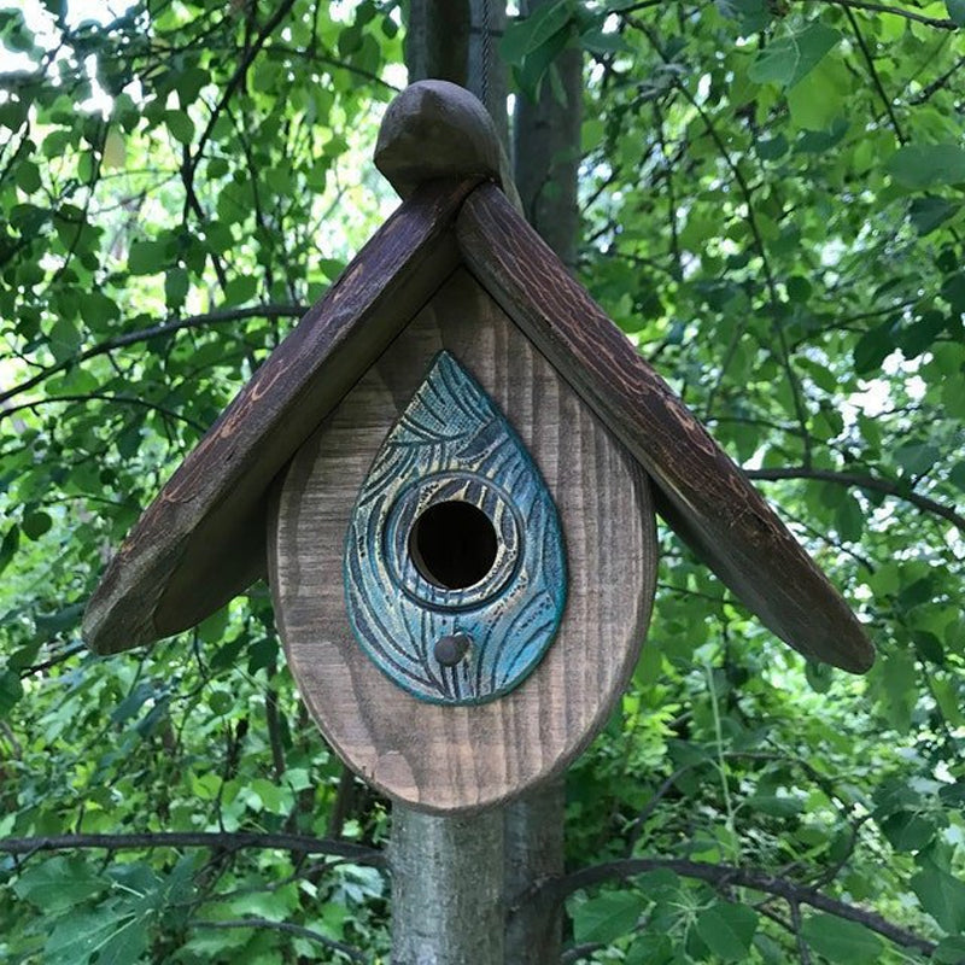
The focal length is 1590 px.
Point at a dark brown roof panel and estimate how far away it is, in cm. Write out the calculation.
Pixel: (659, 438)
Edge pixels: (467, 199), (858, 670)
Apparent size = √((858 - 467)² + (670 - 199)²) = 612 px
Real size ≈ 20.8 cm
Distance from the camera = focal length · real size / apparent size = 1590 · 20.8 / 612 = 54.0 cm
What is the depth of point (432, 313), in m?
0.603
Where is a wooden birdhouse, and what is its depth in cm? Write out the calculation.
Pixel: (458, 498)
Edge pixels: (386, 118), (549, 776)
Apparent size = √((549 - 386)² + (776 - 118)²) = 678 px
Real size ≈ 25.0 cm
Distance from the camera = focal length · real size / apparent size = 1590 · 25.0 / 678 = 58.6 cm
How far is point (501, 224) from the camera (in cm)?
55.0
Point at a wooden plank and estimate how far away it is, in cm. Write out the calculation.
Pixel: (595, 568)
Edge pixels: (454, 807), (479, 290)
Apparent size = √((479 - 454)² + (807 - 290)²) = 518 px
Real size ≈ 19.3 cm
Distance from the camera = focal length · real size / apparent size = 1590 · 19.3 / 518 = 59.2 cm
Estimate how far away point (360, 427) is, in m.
0.610
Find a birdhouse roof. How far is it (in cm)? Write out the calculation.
Pixel: (350, 343)
Edge pixels: (223, 415), (712, 439)
Apparent size = √((712 - 223)² + (439 - 415)²) = 490 px
Real size ≈ 17.0 cm
Distance from the camera = focal length · real size / apparent size = 1590 · 17.0 / 490 = 55.2 cm
